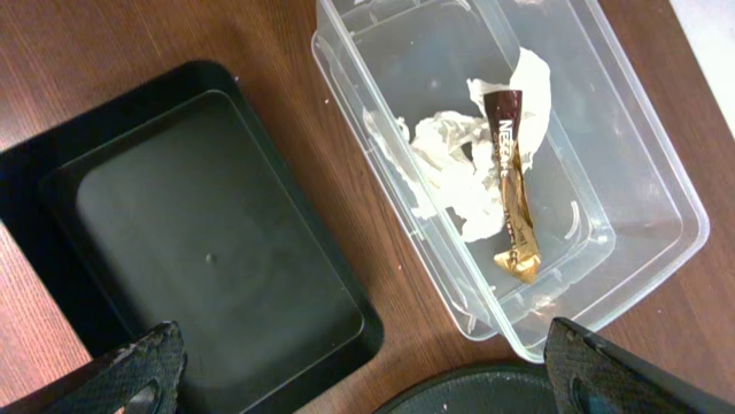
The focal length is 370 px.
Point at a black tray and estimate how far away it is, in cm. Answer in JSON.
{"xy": [162, 222], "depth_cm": 30.9}
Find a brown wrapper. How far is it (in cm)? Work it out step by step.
Pixel: (519, 260)
Endpoints: (506, 91), (518, 278)
Size in the image = sqrt((518 - 506)^2 + (278 - 91)^2) = 187 px
Physical size: about 16.8 cm
Depth = focal length * physical size / size in the image = 370 * 16.8 / 187 = 33.2 cm
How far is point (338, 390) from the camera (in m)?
0.327
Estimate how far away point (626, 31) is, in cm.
40.3
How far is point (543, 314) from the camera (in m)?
0.344
